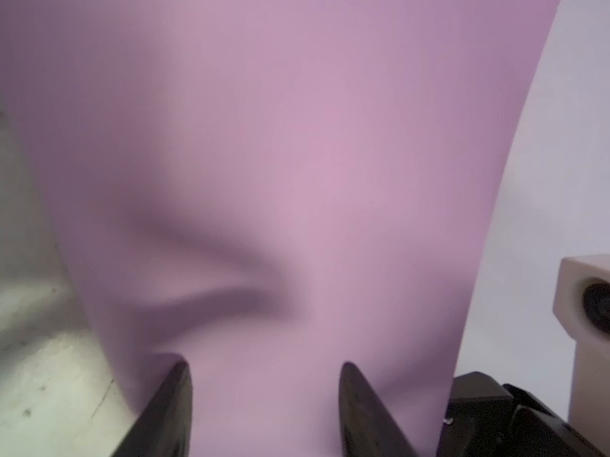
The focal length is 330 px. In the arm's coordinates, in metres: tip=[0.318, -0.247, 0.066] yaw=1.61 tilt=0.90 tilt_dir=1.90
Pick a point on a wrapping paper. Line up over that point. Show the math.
Wrapping paper: pixel (315, 13)
Spot straight below the gripper: (200, 342)
Gap right in the picture ≈ 0.000 m
Gap up in the picture ≈ 0.088 m
Picture right, in the arm's axes = (cos(yaw), sin(yaw)) = (cos(1.61), sin(1.61)) = (-0.039, 0.999)
Picture up, in the arm's axes = (-sin(yaw), cos(yaw)) = (-0.999, -0.039)
Move = gap right * picture right + gap up * picture up = 0.000 * (-0.039, 0.999) + 0.088 * (-0.999, -0.039) = (-0.088, -0.003) m
Target = tip + move = (0.318, -0.247) + (-0.088, -0.003) = (0.230, -0.250) m
Distance to move = sqrt((-0.088)^2 + (-0.003)^2) = 0.088 m
Lined up before the move (within 0.02 m)? 0.088 >= 0.02, so no
